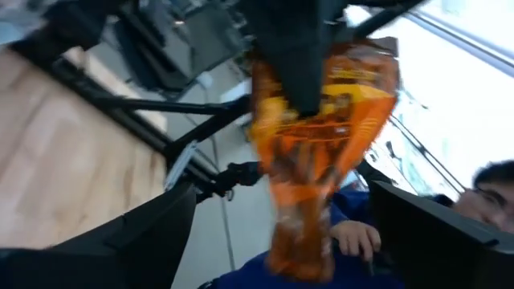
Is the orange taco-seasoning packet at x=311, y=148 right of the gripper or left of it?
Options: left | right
right

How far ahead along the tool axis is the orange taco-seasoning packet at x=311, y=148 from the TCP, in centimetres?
1.7 cm

